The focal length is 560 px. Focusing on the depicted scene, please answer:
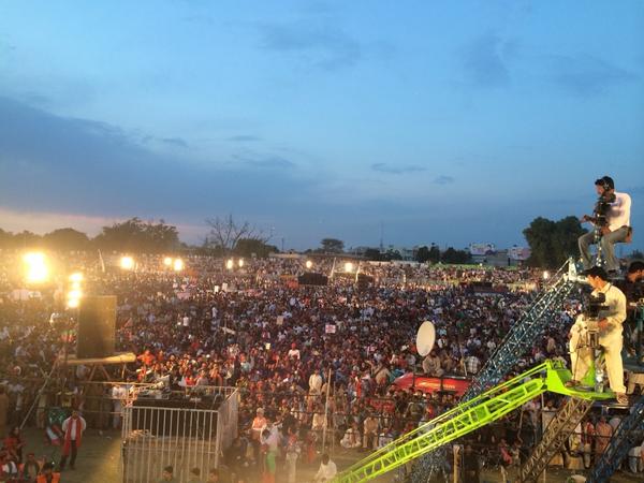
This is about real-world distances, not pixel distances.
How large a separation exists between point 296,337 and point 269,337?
1096 millimetres

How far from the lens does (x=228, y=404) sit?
34.6ft

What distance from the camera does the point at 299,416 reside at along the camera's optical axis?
13328 millimetres

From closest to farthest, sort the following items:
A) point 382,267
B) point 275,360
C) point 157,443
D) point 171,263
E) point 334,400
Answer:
1. point 157,443
2. point 334,400
3. point 275,360
4. point 171,263
5. point 382,267

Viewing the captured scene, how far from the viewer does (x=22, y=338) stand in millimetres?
20141

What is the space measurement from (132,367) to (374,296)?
18.7 m

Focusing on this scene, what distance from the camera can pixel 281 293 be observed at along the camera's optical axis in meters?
32.8

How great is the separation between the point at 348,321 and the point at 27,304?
51.7 feet

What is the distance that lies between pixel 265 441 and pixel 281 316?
13103 millimetres

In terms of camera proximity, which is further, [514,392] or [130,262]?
[130,262]

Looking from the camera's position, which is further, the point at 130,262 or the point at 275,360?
the point at 130,262

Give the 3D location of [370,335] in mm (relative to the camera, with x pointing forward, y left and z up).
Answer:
(21750, -1909, -3671)

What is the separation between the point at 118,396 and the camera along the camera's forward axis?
13.1 m

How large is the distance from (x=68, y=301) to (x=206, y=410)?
19.7 feet

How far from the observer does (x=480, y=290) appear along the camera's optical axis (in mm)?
40500

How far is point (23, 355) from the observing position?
56.3ft

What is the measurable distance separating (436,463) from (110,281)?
102ft

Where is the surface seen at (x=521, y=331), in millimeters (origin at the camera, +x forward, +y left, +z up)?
(9805, -3508, -1579)

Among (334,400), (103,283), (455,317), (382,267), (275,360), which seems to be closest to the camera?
(334,400)

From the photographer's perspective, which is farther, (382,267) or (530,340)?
(382,267)

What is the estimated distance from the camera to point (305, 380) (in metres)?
15.8

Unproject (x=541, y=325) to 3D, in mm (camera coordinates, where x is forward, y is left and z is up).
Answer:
(9617, -3793, -1456)

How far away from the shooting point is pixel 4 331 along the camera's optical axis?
2083 centimetres
